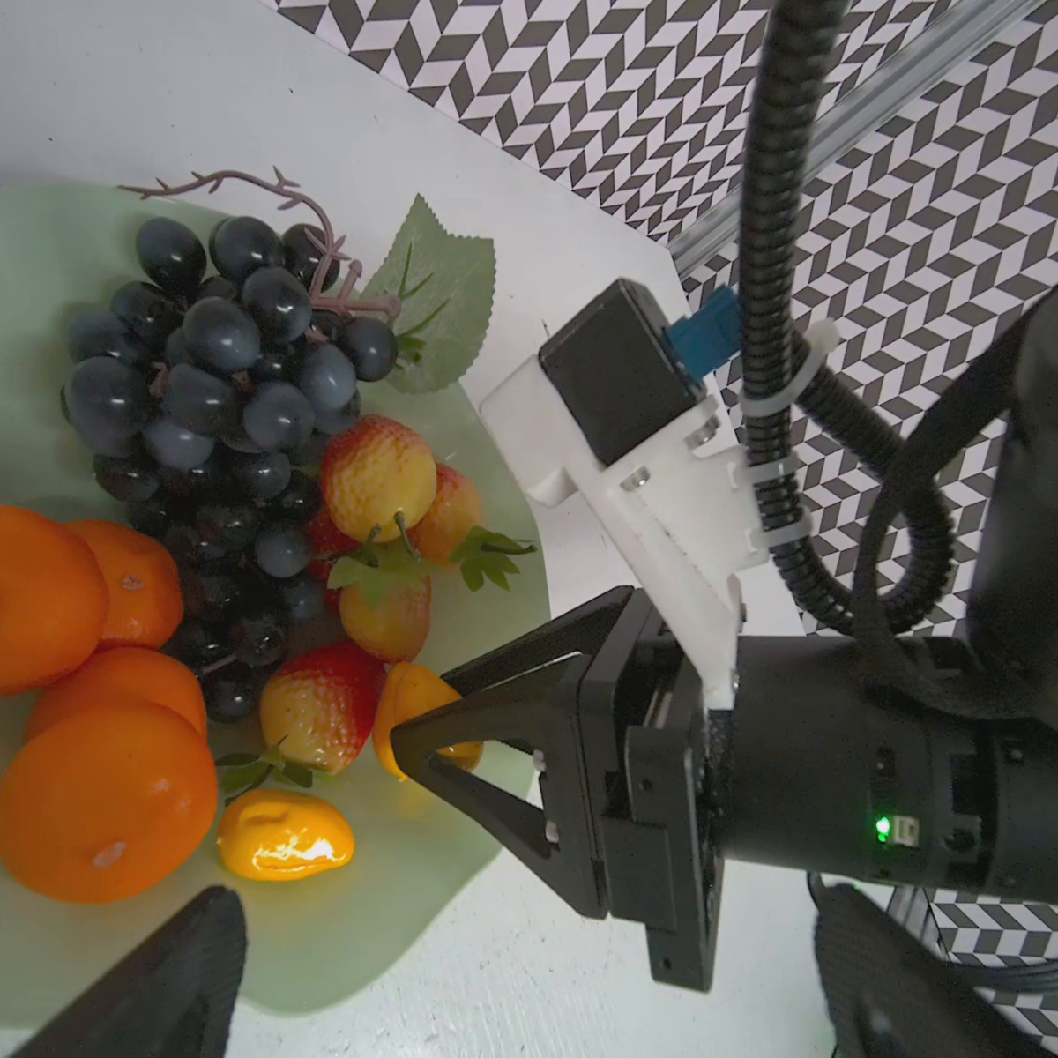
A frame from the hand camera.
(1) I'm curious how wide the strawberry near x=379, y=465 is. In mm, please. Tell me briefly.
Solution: The strawberry near x=379, y=465 measures 37 mm across.
